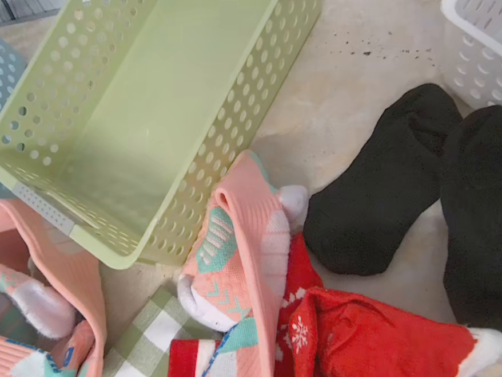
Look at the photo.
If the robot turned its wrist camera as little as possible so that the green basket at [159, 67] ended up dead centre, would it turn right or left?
left
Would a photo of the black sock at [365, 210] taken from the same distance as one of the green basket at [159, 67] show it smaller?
yes
